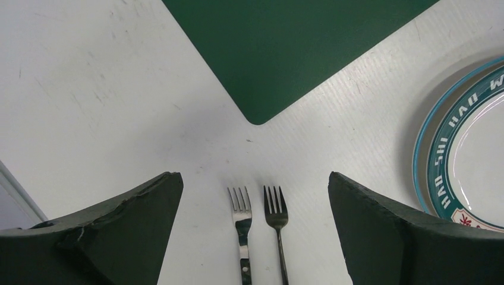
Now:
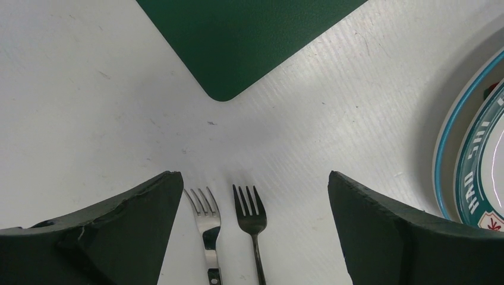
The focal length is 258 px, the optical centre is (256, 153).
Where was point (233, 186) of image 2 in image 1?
[263, 187]
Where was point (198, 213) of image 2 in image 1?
[235, 211]
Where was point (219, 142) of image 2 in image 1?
[254, 155]
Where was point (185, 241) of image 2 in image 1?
[223, 235]
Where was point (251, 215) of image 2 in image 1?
[275, 213]
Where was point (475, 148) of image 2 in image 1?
[440, 157]
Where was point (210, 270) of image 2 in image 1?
[242, 259]
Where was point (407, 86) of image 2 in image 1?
[389, 114]
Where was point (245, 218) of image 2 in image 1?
[271, 215]
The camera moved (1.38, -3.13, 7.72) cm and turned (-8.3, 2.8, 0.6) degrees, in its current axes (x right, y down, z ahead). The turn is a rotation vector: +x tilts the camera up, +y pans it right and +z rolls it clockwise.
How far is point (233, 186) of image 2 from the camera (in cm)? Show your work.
In image 1: (263, 187)
Lens distortion: small
Without the rotation = (263, 187) rotated by (8.3, -2.8, -0.6) degrees = (251, 149)
Disparity in y = 149 - 186 = -37 px
Pixels from centre = 149 - 153 = -4 px
Depth = (focal length * move down - pixels from centre * move ahead) / disparity = (258 * (-3.13) - (-4) * 7.72) / (-37) = (-807.54 - (-30.88)) / (-37) = -776.66 / (-37) = 21.0 cm
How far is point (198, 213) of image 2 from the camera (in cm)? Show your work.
In image 1: (235, 211)
Lens distortion: small
Without the rotation = (235, 211) rotated by (8.3, -2.8, -0.6) degrees = (223, 173)
Disparity in y = 173 - 213 = -40 px
Pixels from centre = 173 - 153 = 20 px
Depth = (focal length * move down - pixels from centre * move ahead) / disparity = (258 * (-3.13) - 20 * 7.72) / (-40) = (-807.54 - 154.4) / (-40) = -961.94 / (-40) = 24.0 cm
